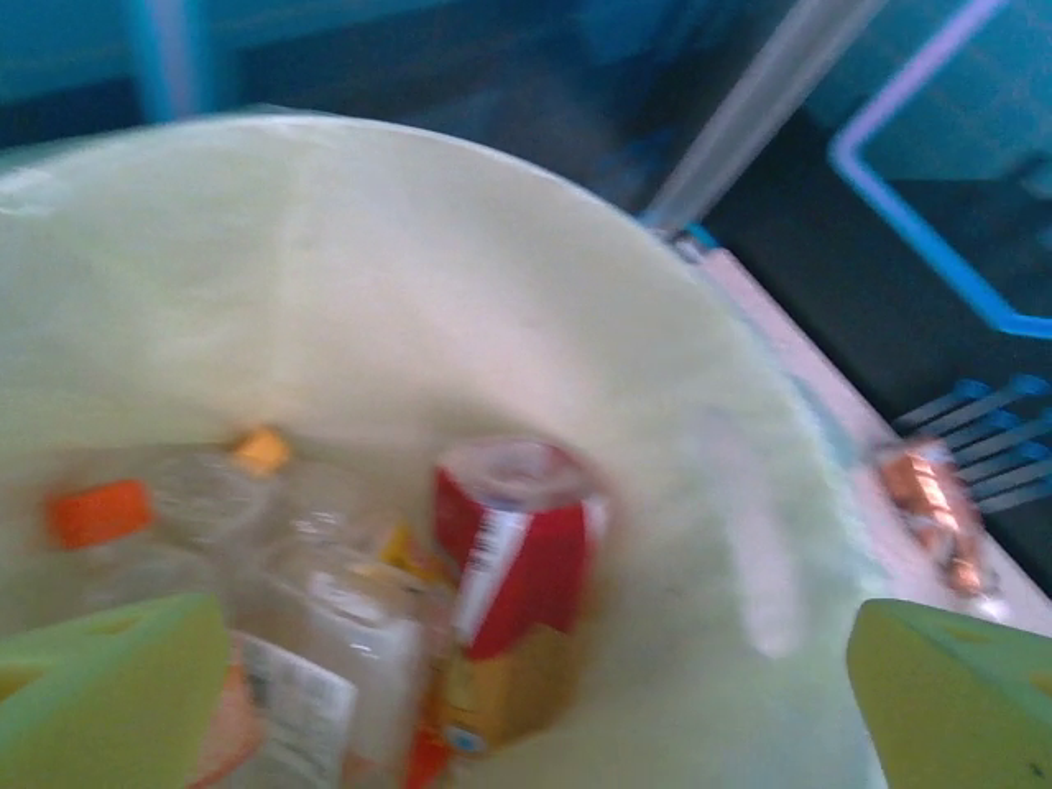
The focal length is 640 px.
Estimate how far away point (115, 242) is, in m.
0.171
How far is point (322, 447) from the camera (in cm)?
33.4
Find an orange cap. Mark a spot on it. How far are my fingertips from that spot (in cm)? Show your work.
Where the fingertips would meet: pixel (534, 628), depth ≈ 9.3 cm
Orange cap: pixel (92, 516), depth ≈ 22.3 cm
Ahead = object depth - fingertip depth = 22.3 - 9.3 = 13.0 cm
Right of the fingertips ≈ -15.4 cm
Down from the fingertips ≈ 0.9 cm
Straight-line distance = √(ahead² + right² + down²) = √(13.0² + (-15.4)² + 0.9²) = 20.2 cm
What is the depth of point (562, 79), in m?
0.344
